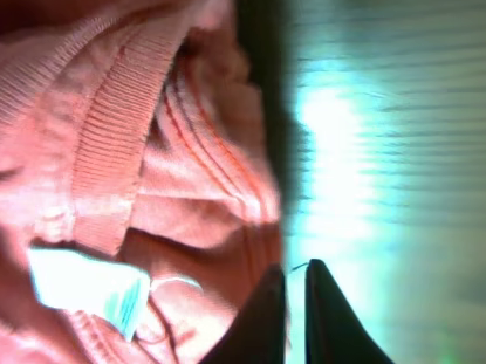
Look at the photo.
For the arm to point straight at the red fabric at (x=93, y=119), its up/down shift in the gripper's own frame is 4 cm up.
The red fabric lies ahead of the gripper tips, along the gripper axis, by 1 cm.
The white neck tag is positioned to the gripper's left.
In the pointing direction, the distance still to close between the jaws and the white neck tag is 2 cm.
